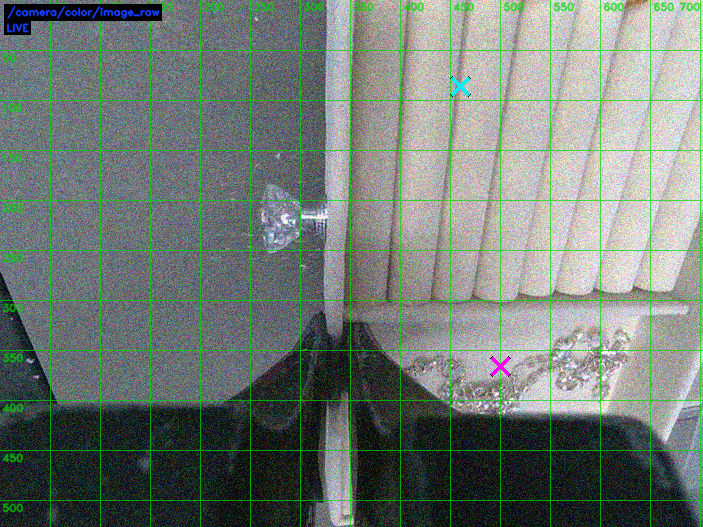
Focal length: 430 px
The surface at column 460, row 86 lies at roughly 15.9 cm from the camera.
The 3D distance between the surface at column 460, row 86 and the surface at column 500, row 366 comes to 12.4 cm.
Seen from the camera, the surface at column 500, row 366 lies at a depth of 19.9 cm.
